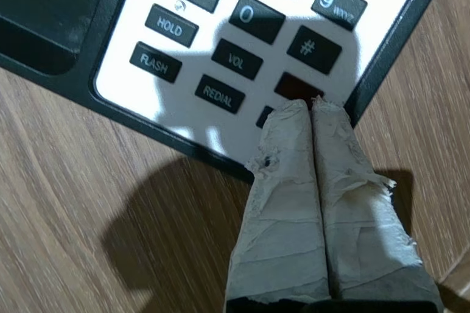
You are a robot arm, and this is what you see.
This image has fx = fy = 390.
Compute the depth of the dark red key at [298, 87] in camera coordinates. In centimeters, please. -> Approximately 12.3 cm
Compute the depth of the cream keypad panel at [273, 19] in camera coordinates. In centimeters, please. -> Approximately 11.7 cm
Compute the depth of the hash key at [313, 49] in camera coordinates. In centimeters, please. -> Approximately 11.8 cm
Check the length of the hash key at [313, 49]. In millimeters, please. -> Approximately 14 mm
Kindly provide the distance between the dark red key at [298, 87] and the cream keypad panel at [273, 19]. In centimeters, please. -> Approximately 2.2 cm
